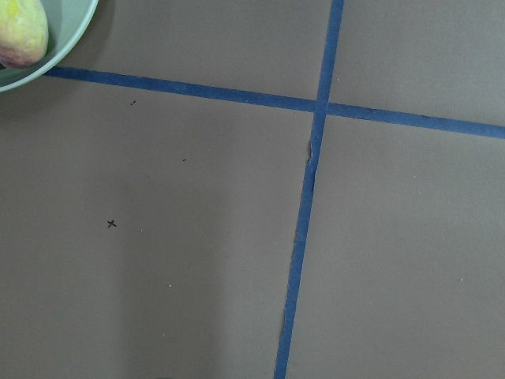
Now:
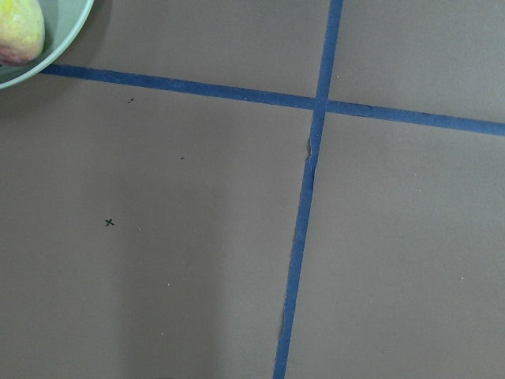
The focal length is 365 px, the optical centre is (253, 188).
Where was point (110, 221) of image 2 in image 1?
[112, 222]
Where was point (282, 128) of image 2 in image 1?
[283, 130]
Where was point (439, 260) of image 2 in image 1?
[438, 262]
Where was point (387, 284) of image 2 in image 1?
[387, 285]
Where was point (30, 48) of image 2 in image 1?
[34, 51]
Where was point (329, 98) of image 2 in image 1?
[329, 100]
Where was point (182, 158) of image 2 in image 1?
[184, 159]
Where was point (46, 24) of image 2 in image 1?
[50, 26]
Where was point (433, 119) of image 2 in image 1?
[433, 122]
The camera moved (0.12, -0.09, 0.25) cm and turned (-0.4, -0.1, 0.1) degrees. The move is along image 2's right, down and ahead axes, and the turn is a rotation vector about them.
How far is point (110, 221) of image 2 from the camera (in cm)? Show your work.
Same point in image 1: (112, 222)
Lens distortion: small
Without the rotation = (112, 222) rotated by (0.4, 0.1, -0.1) degrees = (113, 220)
Disparity in x = 113 - 110 = 3 px, too small to triangulate
Depth by eye ≈ 31.9 cm
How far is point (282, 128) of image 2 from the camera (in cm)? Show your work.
Same point in image 1: (283, 130)
Lens distortion: small
Without the rotation = (283, 130) rotated by (0.4, 0.1, -0.1) degrees = (284, 127)
Disparity in x = 284 - 282 = 2 px, too small to triangulate
Depth by eye ≈ 31.1 cm
